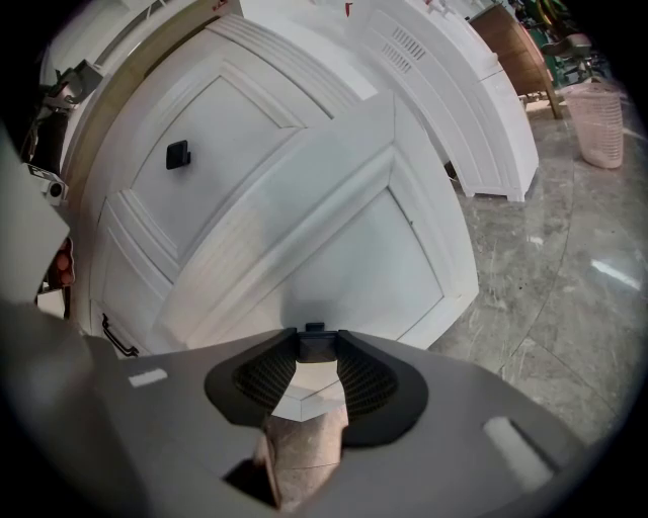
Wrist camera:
Input: I need the actual distance from the point at (193, 181) to the point at (244, 133), not the on-screen one. (Unit: mm)
Output: 84 mm or so.
Input: The point at (183, 201) is how far from the camera (mm)?
Output: It's about 148 mm away.
Input: Check whether the distance from the camera to the point at (284, 147) is below 65 mm. (yes/no)
Output: No.
Input: Give me the depth of the point at (201, 140). (Unit: mm)
Output: 130 mm, roughly.
Input: What's the distance from my viewpoint to the point at (244, 133) (mm)?
Output: 137 mm, roughly.
Input: The point at (193, 181): more than 300 mm from the lens or not? (yes/no)
Output: No.
Input: In this picture, how far from the camera is the point at (252, 121) (mm)?
Output: I'd say 134 mm.
